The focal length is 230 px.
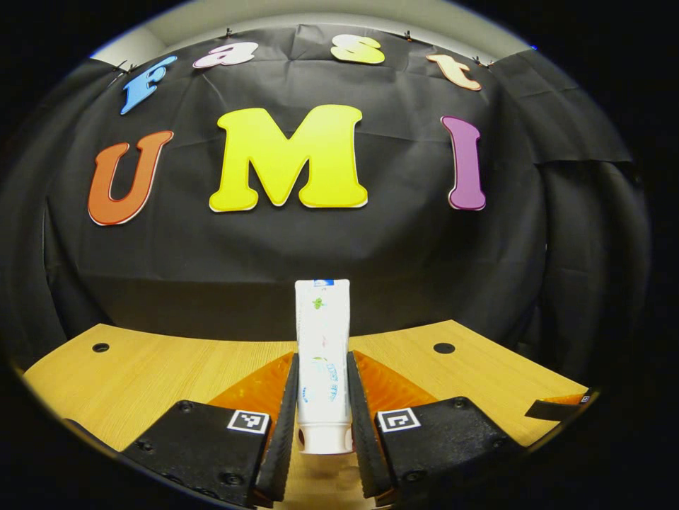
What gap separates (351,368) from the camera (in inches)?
4.39

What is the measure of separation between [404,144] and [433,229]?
25.5cm

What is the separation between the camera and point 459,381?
0.302 metres

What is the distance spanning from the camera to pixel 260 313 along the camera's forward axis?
451 millimetres

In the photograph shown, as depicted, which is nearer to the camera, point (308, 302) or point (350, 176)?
point (308, 302)

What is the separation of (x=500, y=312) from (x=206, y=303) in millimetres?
794

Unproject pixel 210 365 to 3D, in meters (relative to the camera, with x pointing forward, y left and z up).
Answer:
(0.336, 0.247, -0.244)

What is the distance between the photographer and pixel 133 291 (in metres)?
0.362

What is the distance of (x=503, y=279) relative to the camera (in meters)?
0.535

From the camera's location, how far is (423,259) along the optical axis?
50.8cm

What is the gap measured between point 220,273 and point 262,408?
0.408m

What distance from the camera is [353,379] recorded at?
0.100 meters

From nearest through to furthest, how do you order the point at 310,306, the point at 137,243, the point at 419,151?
the point at 310,306 < the point at 137,243 < the point at 419,151

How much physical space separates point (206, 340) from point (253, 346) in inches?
4.87

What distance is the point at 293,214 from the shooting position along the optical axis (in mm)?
447

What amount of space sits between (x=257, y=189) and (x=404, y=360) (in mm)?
499

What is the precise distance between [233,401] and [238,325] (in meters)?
0.427

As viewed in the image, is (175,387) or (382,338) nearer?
(175,387)

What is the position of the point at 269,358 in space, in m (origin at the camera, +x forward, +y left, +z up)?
(0.399, 0.140, -0.240)

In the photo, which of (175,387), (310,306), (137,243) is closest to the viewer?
(310,306)

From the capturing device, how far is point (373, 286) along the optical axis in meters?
0.494

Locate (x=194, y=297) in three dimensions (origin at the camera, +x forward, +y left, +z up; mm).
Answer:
(408, 313, -105)
